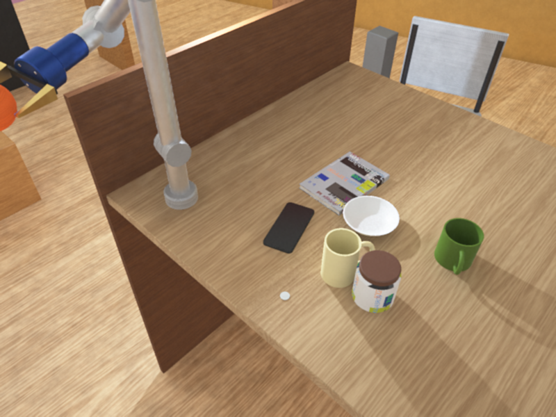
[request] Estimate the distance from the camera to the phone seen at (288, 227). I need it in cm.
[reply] 107.0
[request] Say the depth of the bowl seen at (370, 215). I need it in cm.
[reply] 110.6
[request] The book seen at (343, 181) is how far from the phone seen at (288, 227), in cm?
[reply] 20.9
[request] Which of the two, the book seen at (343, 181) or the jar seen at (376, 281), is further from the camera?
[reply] book
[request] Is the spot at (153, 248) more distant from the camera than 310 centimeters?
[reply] no
